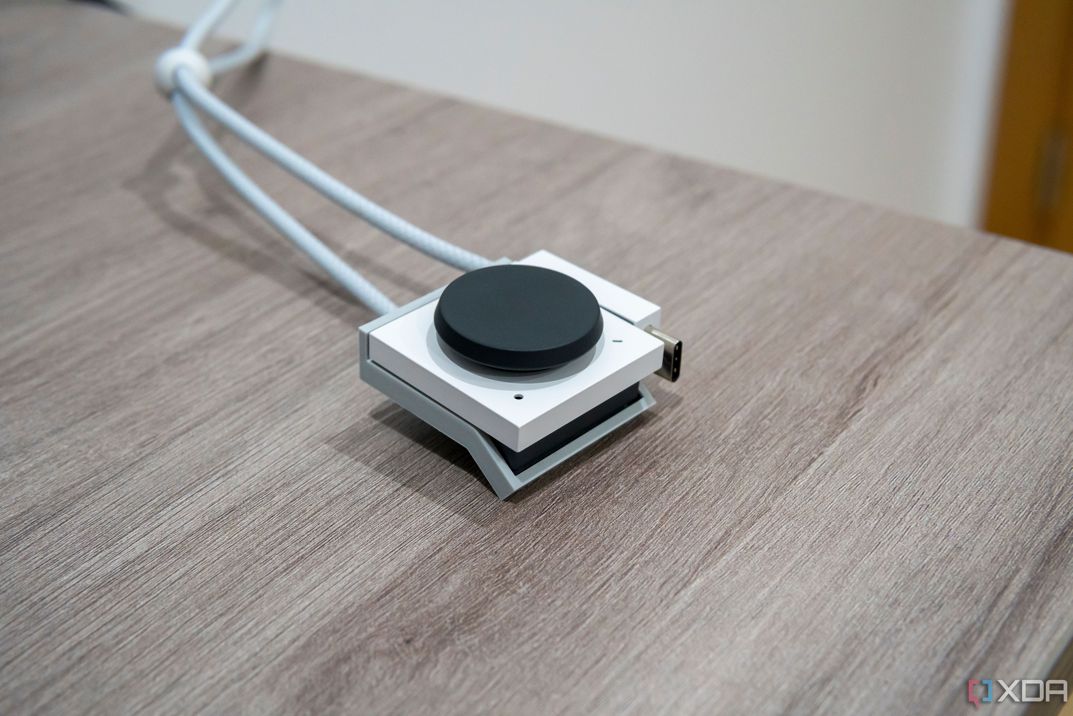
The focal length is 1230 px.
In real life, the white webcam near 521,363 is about 54 millimeters long.
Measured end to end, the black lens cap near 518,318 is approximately 28 millimeters.
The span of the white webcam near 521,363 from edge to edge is 37 millimeters.
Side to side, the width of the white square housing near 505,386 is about 31 millimeters.
